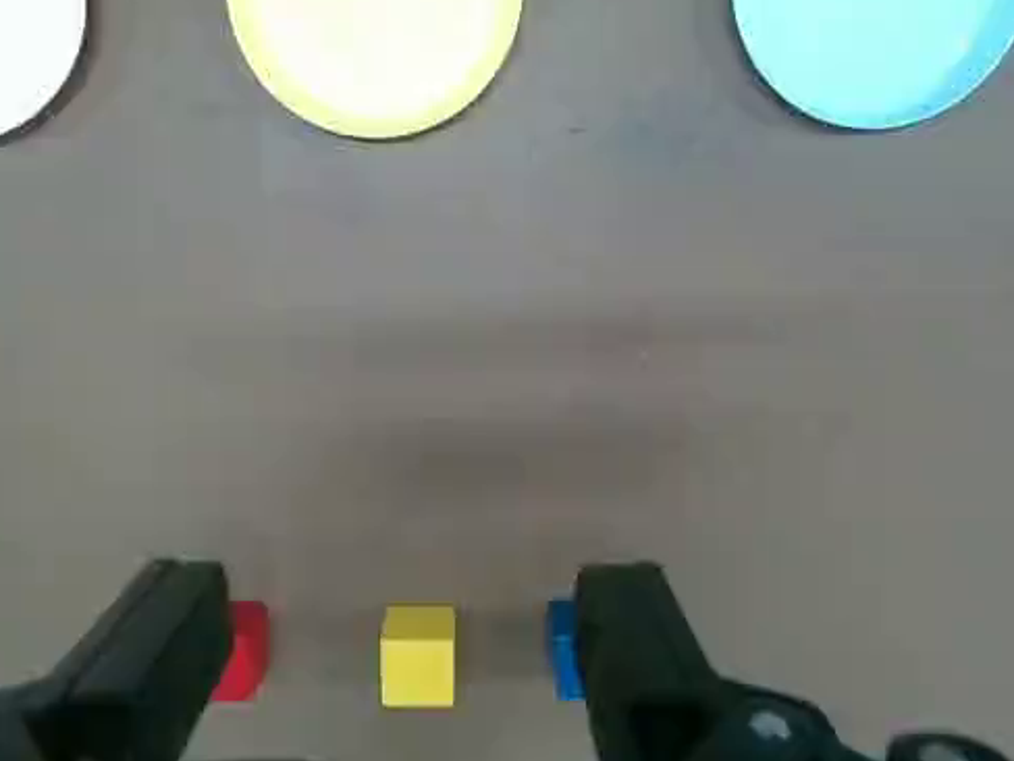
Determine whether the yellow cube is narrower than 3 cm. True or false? false
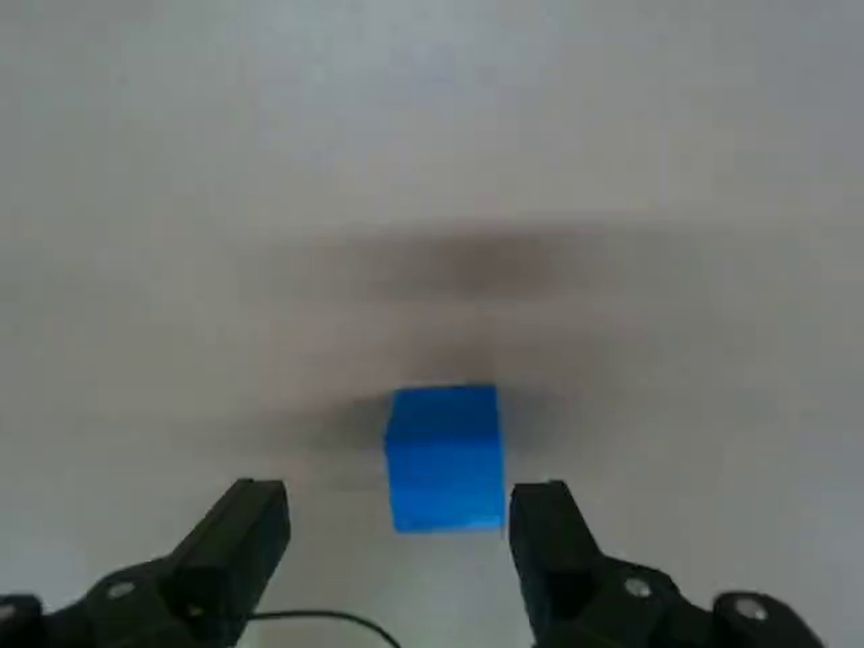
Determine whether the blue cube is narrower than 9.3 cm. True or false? true
